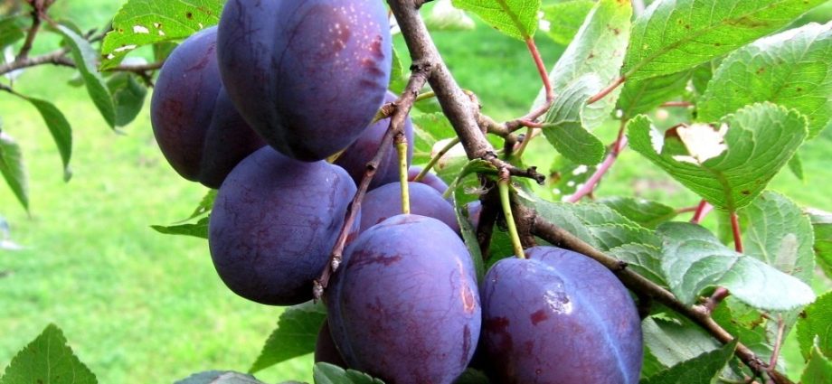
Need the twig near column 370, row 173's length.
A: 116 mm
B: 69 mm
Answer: B
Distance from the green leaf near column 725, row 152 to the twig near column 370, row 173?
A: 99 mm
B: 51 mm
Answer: A
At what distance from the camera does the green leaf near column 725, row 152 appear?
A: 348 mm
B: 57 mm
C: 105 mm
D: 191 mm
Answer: A
